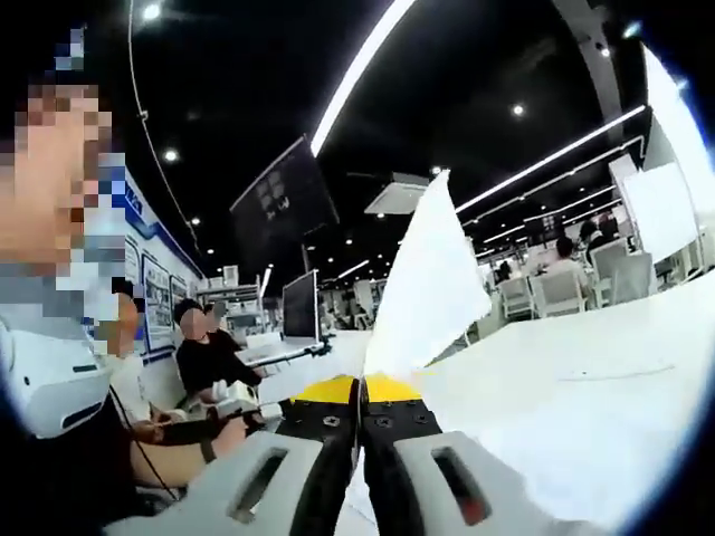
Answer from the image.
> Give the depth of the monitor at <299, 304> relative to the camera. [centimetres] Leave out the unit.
85.4
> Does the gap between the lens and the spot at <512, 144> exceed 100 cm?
Yes
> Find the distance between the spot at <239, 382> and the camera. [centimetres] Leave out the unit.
35.1
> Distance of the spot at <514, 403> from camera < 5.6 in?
No
